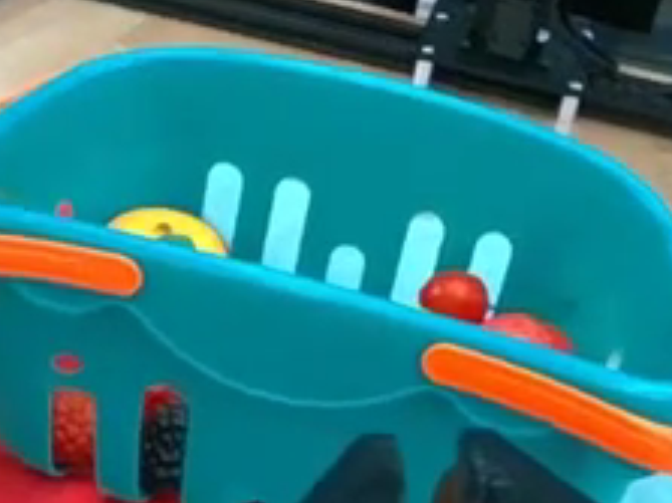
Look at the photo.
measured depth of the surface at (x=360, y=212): 14.9 in
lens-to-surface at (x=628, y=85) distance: 29.2 in
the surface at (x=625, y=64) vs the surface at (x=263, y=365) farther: the surface at (x=625, y=64)
